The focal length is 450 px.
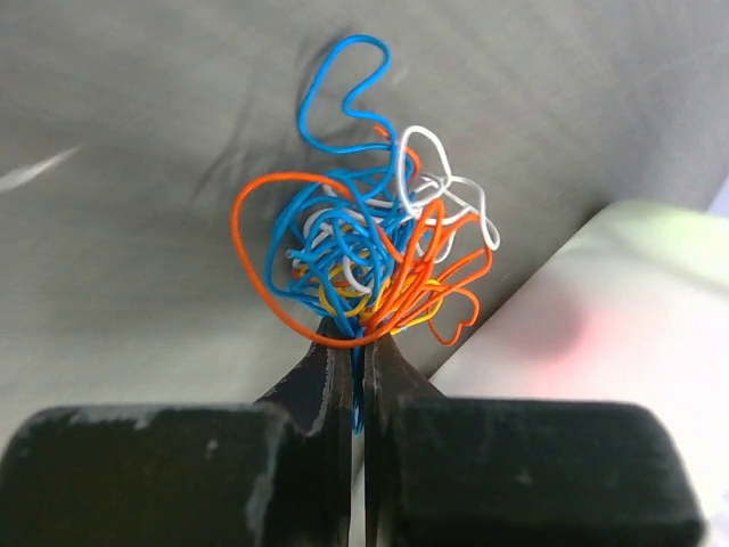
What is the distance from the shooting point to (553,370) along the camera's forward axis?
21.7 cm

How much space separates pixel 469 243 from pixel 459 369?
0.069m

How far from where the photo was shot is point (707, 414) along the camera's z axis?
17.7 centimetres

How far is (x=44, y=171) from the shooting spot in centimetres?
9.7

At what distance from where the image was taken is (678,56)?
0.930 ft

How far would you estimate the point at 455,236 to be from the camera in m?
0.209

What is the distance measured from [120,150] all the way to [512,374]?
19.5cm

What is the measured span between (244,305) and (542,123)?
0.544 feet

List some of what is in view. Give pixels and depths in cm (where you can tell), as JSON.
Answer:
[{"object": "cables", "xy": [365, 246]}, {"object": "white basket", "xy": [604, 308], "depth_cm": 23.5}]

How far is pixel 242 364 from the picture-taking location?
0.520 ft

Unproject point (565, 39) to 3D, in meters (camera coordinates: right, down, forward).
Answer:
(0.089, -0.106, 0.198)

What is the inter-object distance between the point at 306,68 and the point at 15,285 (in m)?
0.091

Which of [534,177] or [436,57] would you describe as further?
[534,177]

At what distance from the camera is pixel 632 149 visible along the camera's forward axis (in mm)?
303

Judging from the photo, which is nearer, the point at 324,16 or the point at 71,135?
the point at 71,135

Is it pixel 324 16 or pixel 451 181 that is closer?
pixel 324 16

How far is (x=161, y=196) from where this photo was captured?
0.115m

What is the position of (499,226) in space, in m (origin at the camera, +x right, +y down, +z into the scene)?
(0.069, -0.026, 0.231)
